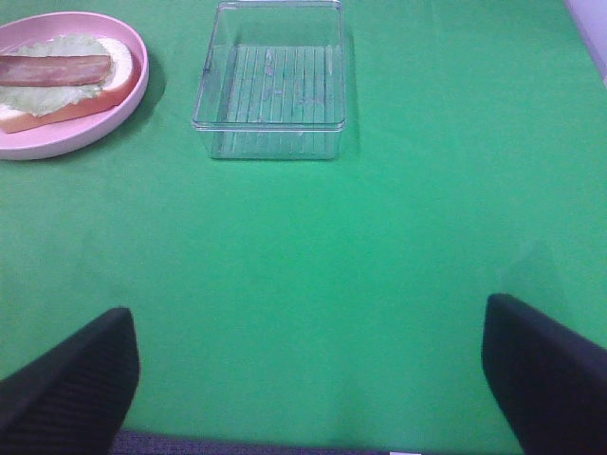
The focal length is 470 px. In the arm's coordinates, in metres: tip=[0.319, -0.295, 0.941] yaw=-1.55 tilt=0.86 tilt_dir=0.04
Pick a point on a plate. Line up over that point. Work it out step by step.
Plate: at (53, 139)
Spot straight below the gripper: (301, 418)
Offset right in the image ≈ -0.219 m
Offset up in the image ≈ 0.230 m
Image right, in the arm's axes = (cos(yaw), sin(yaw)) = (cos(-1.55), sin(-1.55)) = (0.021, -1.000)
Image up, in the arm's axes = (-sin(yaw), cos(yaw)) = (1.000, 0.021)
Move = offset right × image right + offset up × image up = -0.219 × (0.021, -1.000) + 0.230 × (1.000, 0.021) = (0.225, 0.224) m
New position = tip + move = (0.319, -0.295) + (0.225, 0.224) = (0.544, -0.071) m
Distance to move = √(0.225² + 0.224²) = 0.317 m
Lined up before moving (within 0.02 m)? 0.317 ≥ 0.02, so no
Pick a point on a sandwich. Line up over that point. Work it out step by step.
Sandwich: at (70, 76)
Spot straight below the gripper: (301, 418)
Offset right in the image ≈ -0.226 m
Offset up in the image ≈ 0.313 m
Image right, in the arm's axes = (cos(yaw), sin(yaw)) = (cos(-1.55), sin(-1.55)) = (0.021, -1.000)
Image up, in the arm's axes = (-sin(yaw), cos(yaw)) = (1.000, 0.021)
Move = offset right × image right + offset up × image up = -0.226 × (0.021, -1.000) + 0.313 × (1.000, 0.021) = (0.308, 0.233) m
New position = tip + move = (0.319, -0.295) + (0.308, 0.233) = (0.627, -0.062) m
Distance to move = √(0.308² + 0.233²) = 0.386 m
Lined up before moving (within 0.02 m)? 0.386 ≥ 0.02, so no
